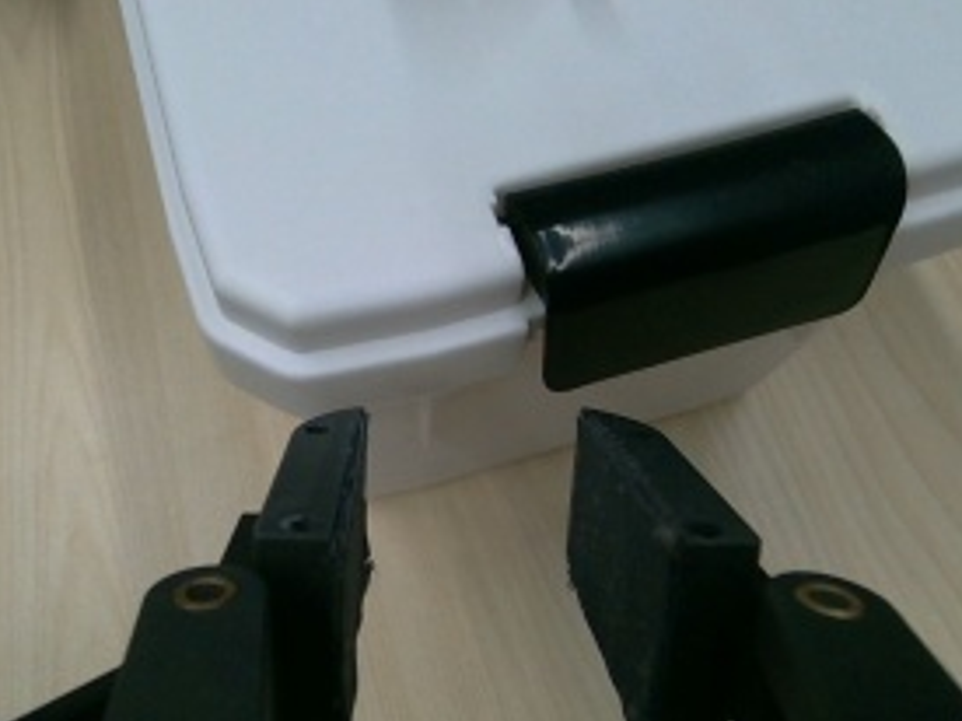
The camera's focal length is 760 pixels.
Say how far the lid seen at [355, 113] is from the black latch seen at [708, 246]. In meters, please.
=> 0.068 m.
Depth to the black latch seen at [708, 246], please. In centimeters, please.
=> 13.1 cm.
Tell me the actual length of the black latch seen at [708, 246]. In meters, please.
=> 0.068 m.
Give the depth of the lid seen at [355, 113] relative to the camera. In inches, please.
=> 5.5 in.
